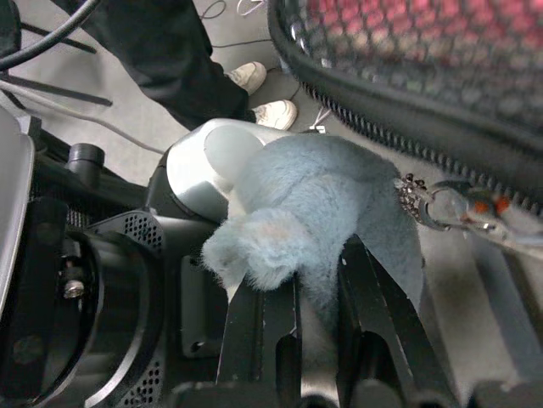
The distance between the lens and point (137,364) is 153 mm.
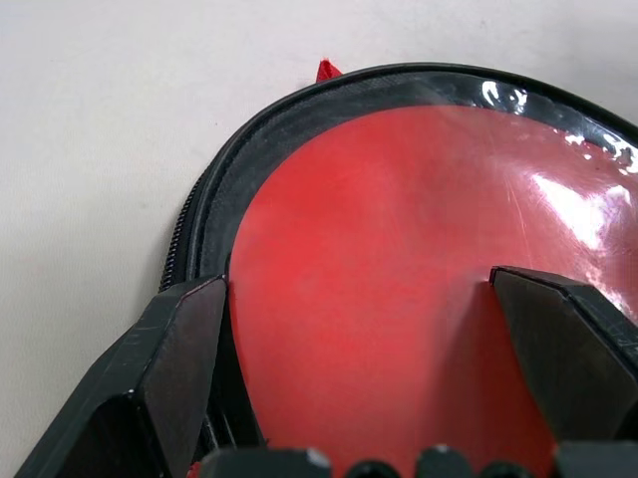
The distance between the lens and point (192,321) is 78 mm.
